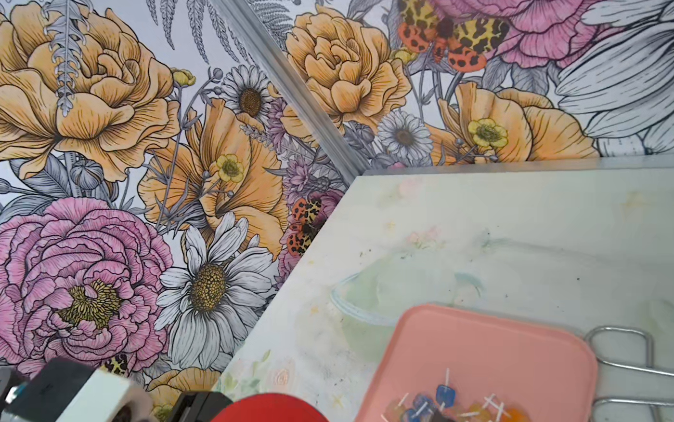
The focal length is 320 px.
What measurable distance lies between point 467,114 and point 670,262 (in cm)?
32.1

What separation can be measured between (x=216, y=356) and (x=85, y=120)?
516 mm

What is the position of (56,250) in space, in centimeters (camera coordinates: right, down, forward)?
(-50.0, 6.4, 50.9)

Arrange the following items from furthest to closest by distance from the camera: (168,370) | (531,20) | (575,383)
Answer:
(168,370)
(531,20)
(575,383)

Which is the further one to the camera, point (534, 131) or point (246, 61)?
point (246, 61)

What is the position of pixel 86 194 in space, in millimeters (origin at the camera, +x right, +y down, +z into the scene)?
(-455, -28, 535)

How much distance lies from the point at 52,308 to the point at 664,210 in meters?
0.887

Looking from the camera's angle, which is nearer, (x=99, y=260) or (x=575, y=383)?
(x=575, y=383)

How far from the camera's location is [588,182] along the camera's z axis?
18.97 inches

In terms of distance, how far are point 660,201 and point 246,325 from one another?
0.709 metres

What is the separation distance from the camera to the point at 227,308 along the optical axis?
70.3 centimetres

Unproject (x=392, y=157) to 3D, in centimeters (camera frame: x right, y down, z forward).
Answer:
(12.3, -11.0, 80.1)

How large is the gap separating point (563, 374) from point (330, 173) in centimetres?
62.1

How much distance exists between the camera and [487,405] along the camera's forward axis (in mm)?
358

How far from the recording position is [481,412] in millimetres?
356

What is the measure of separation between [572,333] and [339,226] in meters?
0.469

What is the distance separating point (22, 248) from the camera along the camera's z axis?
1.577 feet

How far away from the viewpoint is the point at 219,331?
0.692 meters

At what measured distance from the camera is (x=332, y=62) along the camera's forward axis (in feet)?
2.235

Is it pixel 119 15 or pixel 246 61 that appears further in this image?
pixel 246 61

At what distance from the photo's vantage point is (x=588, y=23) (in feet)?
1.379

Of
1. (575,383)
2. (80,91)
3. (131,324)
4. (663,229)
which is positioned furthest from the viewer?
(131,324)

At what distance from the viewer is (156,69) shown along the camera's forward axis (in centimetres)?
59.7
